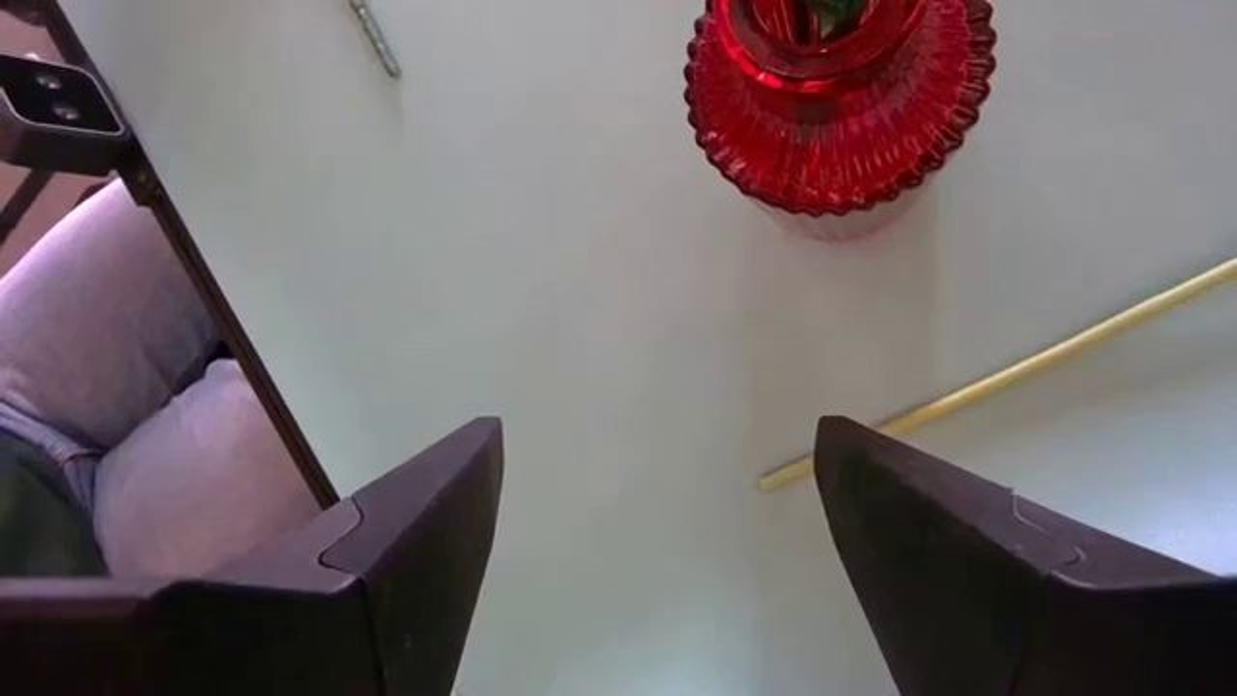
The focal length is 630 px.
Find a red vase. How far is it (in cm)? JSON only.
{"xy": [839, 97], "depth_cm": 9.9}
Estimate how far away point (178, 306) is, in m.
0.634
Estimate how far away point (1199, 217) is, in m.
0.175
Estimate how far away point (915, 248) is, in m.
0.202
